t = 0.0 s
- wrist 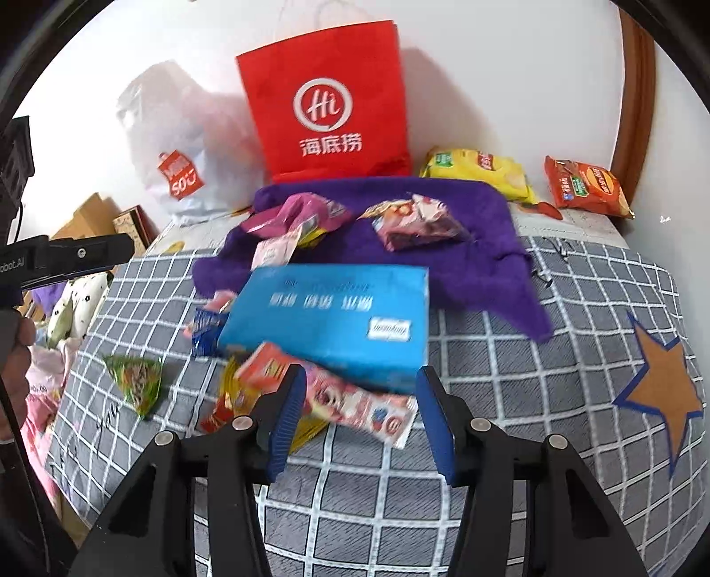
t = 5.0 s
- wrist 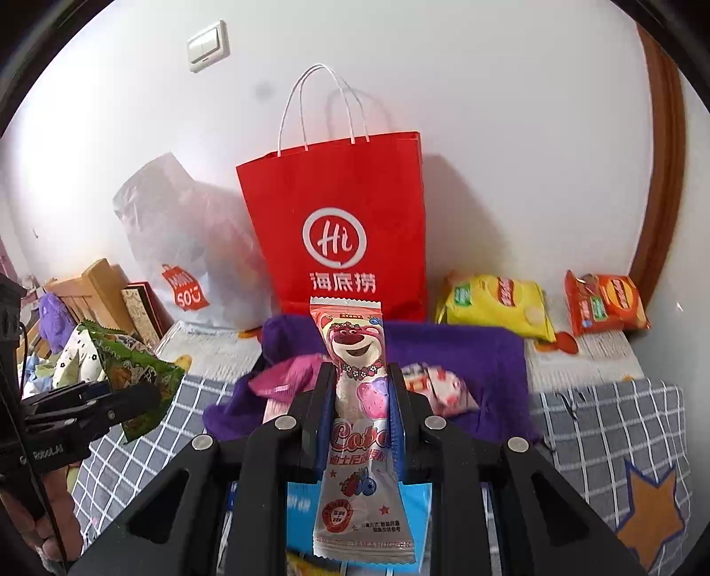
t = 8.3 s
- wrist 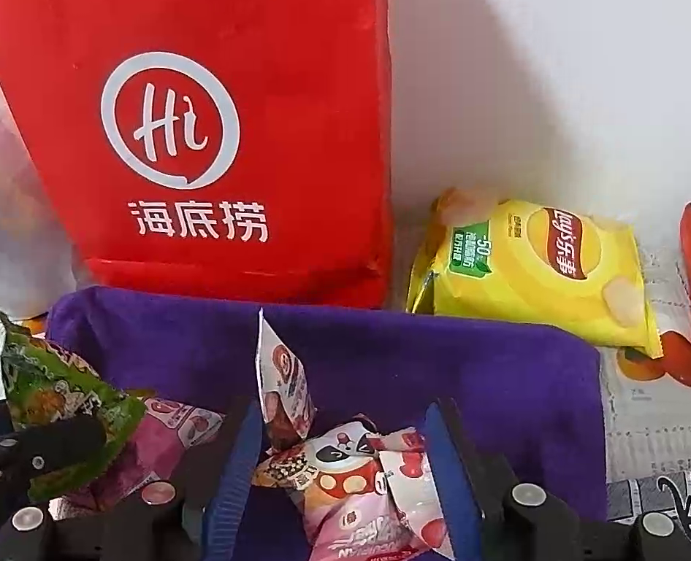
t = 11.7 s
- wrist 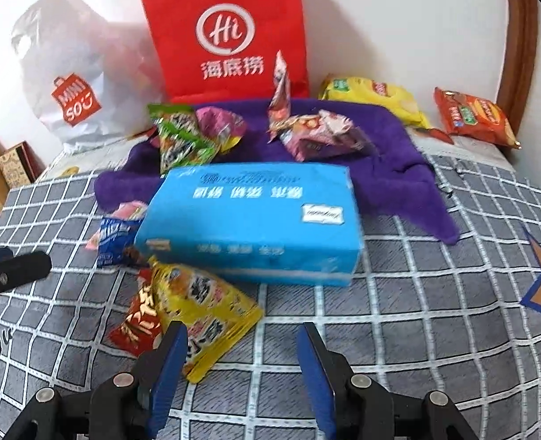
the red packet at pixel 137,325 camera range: 16.1 cm
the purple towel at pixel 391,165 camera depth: 29.6 cm
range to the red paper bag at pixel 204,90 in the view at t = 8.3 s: 19.7 cm
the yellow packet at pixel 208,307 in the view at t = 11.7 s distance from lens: 14.8 cm
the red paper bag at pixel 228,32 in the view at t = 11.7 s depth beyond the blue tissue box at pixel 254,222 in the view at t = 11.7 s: 15.3 cm
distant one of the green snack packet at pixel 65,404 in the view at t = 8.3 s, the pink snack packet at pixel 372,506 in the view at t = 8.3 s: the pink snack packet
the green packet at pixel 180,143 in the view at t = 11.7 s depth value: 23.8 cm
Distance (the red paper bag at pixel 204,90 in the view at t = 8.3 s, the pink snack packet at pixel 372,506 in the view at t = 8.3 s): 20.7 cm
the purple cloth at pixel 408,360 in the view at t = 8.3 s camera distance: 26.6 cm
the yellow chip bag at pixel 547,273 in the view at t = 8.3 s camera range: 27.9 cm
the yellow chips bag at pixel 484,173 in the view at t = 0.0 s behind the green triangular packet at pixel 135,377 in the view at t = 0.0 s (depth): 15.6 cm
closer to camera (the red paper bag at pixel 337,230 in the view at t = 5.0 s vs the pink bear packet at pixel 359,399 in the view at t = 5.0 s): the pink bear packet
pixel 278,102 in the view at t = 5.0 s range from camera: 32.6 cm
